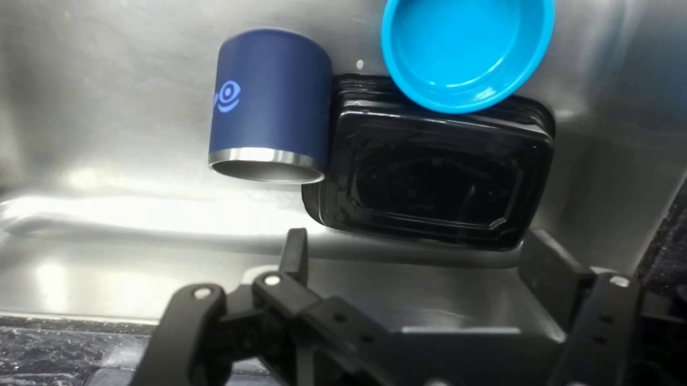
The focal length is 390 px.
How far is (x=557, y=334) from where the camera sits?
12.58 inches

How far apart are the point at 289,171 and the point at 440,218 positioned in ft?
0.44

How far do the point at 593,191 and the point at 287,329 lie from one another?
0.32 m

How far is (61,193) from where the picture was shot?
0.38m

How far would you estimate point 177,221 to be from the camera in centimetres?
38.7

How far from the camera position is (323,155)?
0.29 meters

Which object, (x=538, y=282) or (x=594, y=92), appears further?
(x=594, y=92)

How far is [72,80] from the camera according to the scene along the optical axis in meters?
0.34

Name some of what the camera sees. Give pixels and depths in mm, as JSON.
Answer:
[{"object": "blue cup", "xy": [271, 102], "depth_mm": 263}, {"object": "grey metal sink", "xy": [129, 123], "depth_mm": 356}]

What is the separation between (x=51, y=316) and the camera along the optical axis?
0.943 ft

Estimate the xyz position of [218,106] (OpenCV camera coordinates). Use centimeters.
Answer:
(-8.8, -6.2, 27.7)

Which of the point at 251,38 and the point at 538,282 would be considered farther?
the point at 251,38

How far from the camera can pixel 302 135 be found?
271 millimetres

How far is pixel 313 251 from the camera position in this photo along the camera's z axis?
390 millimetres

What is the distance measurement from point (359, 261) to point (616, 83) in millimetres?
265

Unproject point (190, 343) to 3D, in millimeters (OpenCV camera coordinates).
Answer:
(-34, 33, 88)

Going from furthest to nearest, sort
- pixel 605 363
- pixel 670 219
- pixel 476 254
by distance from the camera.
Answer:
pixel 476 254 > pixel 670 219 > pixel 605 363

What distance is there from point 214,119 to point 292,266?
0.19m
